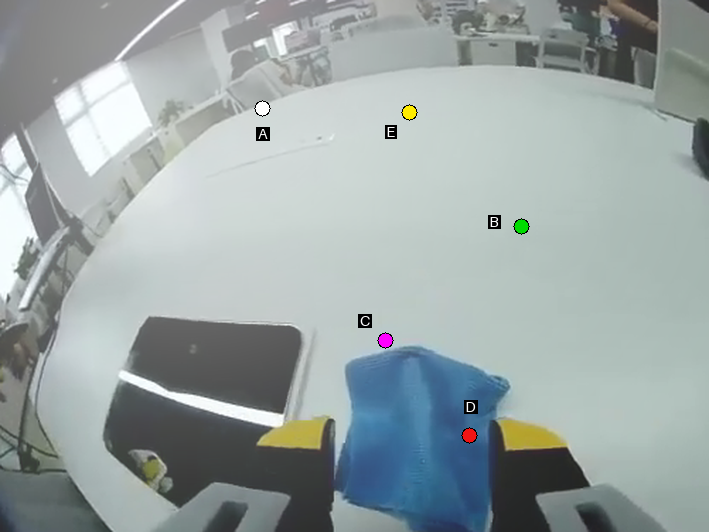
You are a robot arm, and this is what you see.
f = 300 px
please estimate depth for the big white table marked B 22 centimeters, roughly.
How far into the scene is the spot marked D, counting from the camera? 11 centimeters, roughly.
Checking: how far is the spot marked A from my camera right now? Roughly 92 centimeters from the viewpoint.
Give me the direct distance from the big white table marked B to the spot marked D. Estimated: 18 centimeters.
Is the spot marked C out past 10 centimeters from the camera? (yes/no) Yes
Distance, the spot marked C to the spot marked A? Around 102 centimeters, point to point.
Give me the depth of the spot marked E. It's about 48 centimeters away.
